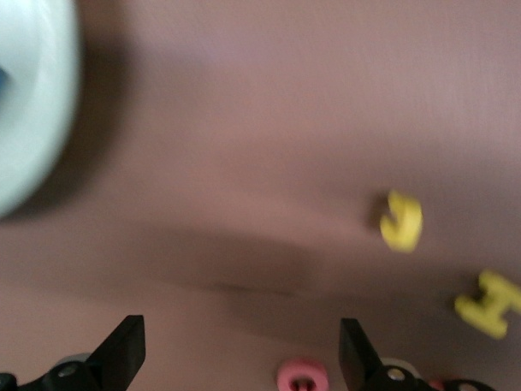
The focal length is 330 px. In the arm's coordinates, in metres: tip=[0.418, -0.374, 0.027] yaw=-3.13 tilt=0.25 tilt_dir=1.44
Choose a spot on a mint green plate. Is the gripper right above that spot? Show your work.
Mint green plate: at (32, 34)
Where the gripper would land: (248, 291)
Error right in the image ~ -0.092 m
Error up in the image ~ 0.140 m
Image right, in the arm's axes = (cos(yaw), sin(yaw)) = (cos(-3.13), sin(-3.13)) = (-1.000, -0.012)
Image up, in the arm's axes = (-sin(yaw), cos(yaw)) = (0.012, -1.000)
Move = error right * image right + error up * image up = -0.092 * (-1.000, -0.012) + 0.140 * (0.012, -1.000) = (0.094, -0.139) m
New position = tip + move = (0.418, -0.374) + (0.094, -0.139) = (0.512, -0.513) m
Distance to move = sqrt(0.094**2 + (-0.139)**2) = 0.168 m
Lined up (within 0.02 m)? 0.168 >= 0.02, so no
